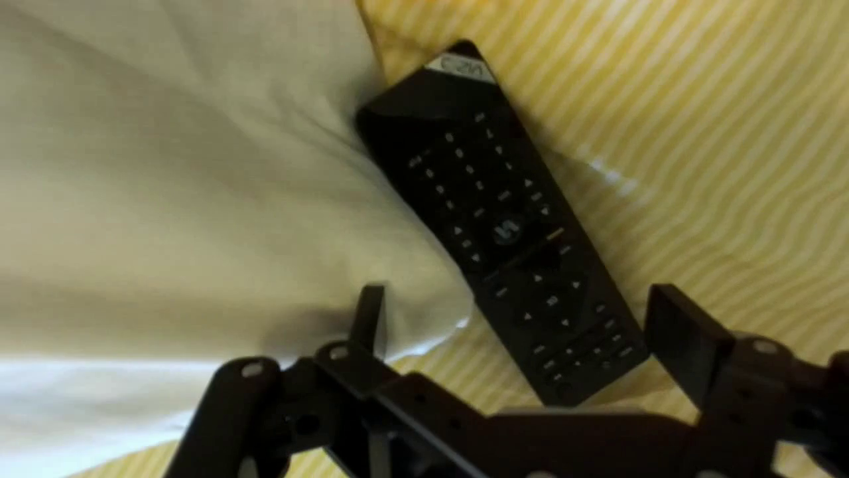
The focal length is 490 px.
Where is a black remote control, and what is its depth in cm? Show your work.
Position in the image: (455, 155)
Endpoints: (408, 76), (600, 388)
Apparent size = sqrt((600 - 408)^2 + (388 - 76)^2) = 366 px
Actual size ≈ 15.6 cm
Depth = focal length * actual size / apparent size = 490 * 15.6 / 366 = 20.9 cm
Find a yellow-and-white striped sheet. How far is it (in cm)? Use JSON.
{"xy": [679, 97], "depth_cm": 19.6}
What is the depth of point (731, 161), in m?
0.20
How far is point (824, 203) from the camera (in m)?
0.20
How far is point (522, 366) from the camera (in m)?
0.21
